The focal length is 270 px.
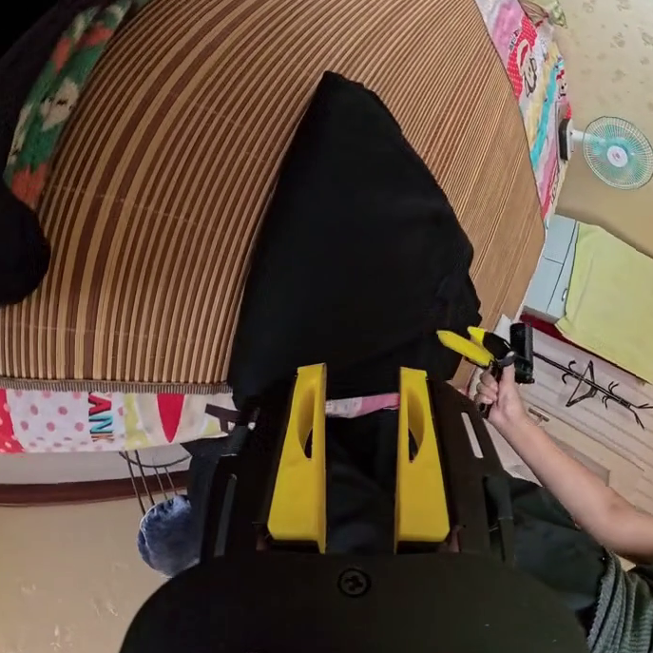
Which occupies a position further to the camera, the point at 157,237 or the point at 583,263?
the point at 583,263

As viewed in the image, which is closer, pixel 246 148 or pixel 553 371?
pixel 246 148

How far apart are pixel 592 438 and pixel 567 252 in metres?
1.550

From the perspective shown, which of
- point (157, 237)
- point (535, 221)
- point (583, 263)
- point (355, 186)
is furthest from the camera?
point (583, 263)

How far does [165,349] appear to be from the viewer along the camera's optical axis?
0.696ft

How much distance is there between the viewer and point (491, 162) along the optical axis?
18.22 inches

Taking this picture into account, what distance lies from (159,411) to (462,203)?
561 millimetres

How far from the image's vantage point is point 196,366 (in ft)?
0.774

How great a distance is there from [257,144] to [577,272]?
7.452ft

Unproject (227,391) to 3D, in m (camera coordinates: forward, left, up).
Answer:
(0.260, 0.102, -0.062)

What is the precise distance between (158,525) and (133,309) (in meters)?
0.483

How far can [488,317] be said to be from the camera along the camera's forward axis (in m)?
0.766

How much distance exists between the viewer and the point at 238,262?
0.761ft

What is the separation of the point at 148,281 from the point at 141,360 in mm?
65

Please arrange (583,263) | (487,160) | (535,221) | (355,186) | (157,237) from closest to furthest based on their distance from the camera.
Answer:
1. (157,237)
2. (355,186)
3. (487,160)
4. (535,221)
5. (583,263)

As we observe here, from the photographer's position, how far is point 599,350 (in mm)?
1316

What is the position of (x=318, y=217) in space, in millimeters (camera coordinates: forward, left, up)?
(249, 9, 104)

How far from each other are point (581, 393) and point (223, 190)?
2595 millimetres

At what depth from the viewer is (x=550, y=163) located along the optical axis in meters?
0.745

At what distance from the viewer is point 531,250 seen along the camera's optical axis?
860mm

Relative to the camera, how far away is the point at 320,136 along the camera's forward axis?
0.221 metres

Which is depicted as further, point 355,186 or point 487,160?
point 487,160

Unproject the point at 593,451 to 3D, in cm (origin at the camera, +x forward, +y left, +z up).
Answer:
(127.2, -215.2, -92.5)
